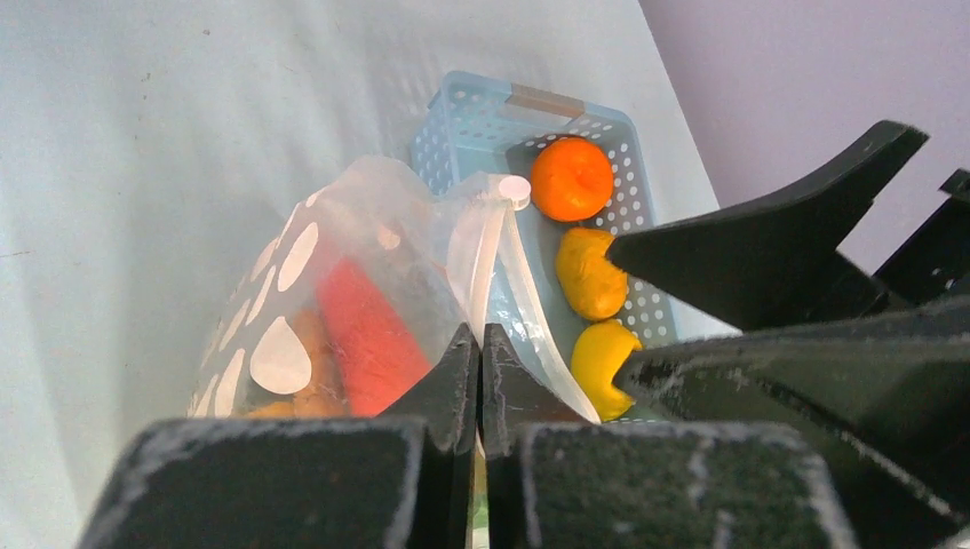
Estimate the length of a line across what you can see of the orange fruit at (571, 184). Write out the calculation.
Actual size ≈ 7.8 cm
Edges: (571, 137), (571, 221)
Size in the image = 221 - 137 = 84 px
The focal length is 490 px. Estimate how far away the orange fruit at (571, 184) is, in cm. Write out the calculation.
Depth = focal length × actual size / size in the image = 490 × 7.8 / 84 = 45.5 cm
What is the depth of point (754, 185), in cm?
71.1
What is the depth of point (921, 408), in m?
0.11
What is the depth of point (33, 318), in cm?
26.5
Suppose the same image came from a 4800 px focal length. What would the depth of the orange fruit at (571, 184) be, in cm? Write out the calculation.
Depth = focal length × actual size / size in the image = 4800 × 7.8 / 84 = 445.7 cm
